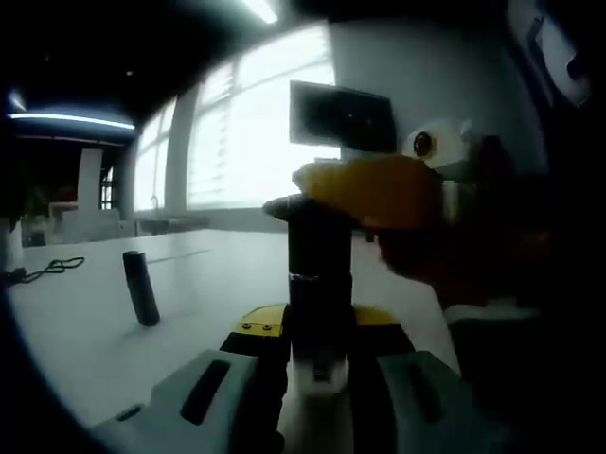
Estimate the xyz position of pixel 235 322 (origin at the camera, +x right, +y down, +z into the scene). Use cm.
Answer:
(-8.4, 11.4, 19.8)

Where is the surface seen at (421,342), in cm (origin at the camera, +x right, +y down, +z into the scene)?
(10.8, 11.5, 14.5)

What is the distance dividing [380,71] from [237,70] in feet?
4.956

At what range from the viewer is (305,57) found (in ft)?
4.215

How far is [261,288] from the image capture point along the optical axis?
0.299 m

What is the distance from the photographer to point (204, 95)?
184.2 centimetres

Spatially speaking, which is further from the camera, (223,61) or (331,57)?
(223,61)

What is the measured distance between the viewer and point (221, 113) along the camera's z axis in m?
1.716

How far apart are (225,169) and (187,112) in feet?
4.358

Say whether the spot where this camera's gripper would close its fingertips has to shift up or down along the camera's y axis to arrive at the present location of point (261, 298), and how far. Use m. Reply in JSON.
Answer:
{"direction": "down", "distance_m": 0.057}

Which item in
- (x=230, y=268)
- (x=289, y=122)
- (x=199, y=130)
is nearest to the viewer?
(x=230, y=268)

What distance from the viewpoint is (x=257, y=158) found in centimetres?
153.6

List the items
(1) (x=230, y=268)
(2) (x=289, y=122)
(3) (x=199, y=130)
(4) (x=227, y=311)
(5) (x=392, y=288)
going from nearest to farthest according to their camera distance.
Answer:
(4) (x=227, y=311) < (5) (x=392, y=288) < (1) (x=230, y=268) < (2) (x=289, y=122) < (3) (x=199, y=130)

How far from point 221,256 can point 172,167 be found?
2.429 meters

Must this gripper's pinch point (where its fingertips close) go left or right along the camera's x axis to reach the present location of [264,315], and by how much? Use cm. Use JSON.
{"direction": "left", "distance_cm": 2.1}

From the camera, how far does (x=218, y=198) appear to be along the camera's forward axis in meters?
1.763

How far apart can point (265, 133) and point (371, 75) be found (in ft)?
3.083

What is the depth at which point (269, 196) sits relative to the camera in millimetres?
1505

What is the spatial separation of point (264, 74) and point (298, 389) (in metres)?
2.059

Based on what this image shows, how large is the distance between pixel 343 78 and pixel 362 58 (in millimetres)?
250

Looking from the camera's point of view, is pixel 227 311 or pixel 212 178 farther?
pixel 212 178

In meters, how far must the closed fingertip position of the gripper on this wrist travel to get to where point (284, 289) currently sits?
0.187

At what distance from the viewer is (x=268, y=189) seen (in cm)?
150.5

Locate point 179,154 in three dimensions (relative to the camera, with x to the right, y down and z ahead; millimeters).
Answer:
(-1658, -864, 2076)

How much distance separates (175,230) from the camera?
6.012 feet

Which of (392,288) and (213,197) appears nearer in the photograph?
(392,288)

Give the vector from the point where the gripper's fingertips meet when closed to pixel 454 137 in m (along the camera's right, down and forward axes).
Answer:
(0.128, -0.123, 0.004)
